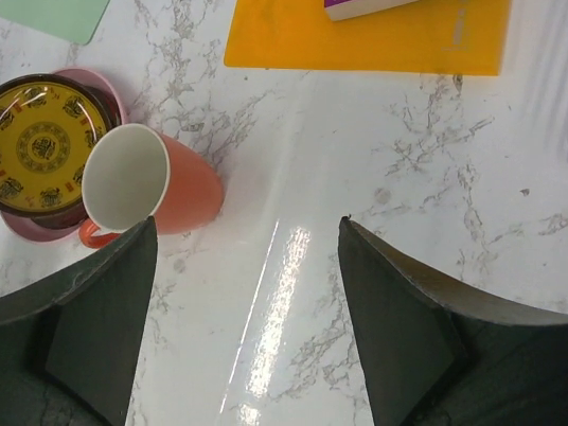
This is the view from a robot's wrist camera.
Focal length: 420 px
1. Looking at the image, how far left or right of the fingertips is the mug at <140, 174>? Answer in a sentence.
In the left-right direction, the mug at <140, 174> is displaced from the claw by 9.4 centimetres left.
2. would 7.2 centimetres of forward travel leave the gripper short of the mug at <140, 174>
Answer yes or no.
yes
